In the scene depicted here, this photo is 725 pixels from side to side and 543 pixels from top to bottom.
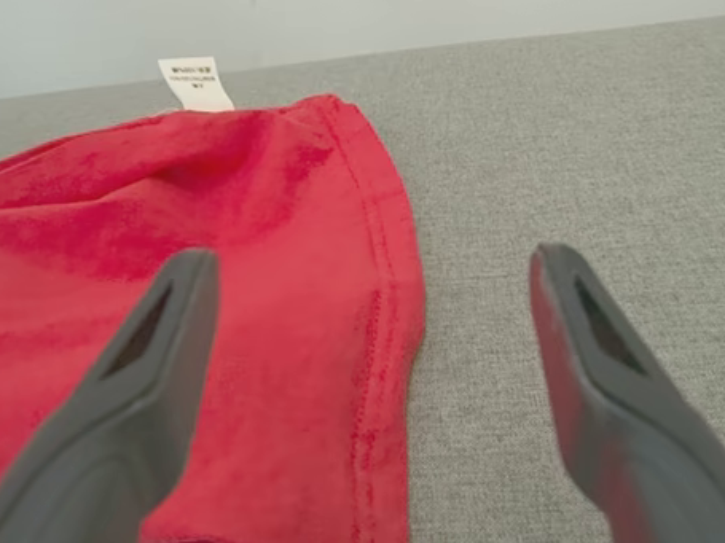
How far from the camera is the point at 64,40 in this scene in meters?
0.681

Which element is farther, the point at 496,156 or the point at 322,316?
the point at 496,156

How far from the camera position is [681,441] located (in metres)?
0.077

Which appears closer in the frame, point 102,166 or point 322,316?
point 322,316

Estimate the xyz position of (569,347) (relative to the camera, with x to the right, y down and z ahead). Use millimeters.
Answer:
(25, 9, 92)

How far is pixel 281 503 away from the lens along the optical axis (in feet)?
0.582

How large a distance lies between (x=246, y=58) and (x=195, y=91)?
1.155 feet

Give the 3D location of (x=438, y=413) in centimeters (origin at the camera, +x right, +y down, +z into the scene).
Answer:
(2.2, 4.1, 22.7)

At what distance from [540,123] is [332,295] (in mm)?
159

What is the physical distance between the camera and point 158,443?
0.087 meters

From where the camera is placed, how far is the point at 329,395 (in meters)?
0.210

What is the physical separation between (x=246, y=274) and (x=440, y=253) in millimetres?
70

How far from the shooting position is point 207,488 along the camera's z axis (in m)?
0.177

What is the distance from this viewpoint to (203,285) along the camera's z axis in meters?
0.105

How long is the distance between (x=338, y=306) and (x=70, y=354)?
0.074 m

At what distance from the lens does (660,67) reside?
0.390m

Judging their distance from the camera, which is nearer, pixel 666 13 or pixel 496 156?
pixel 496 156

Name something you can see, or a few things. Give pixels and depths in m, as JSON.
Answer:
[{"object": "jersey", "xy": [50, 333], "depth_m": 0.209}]
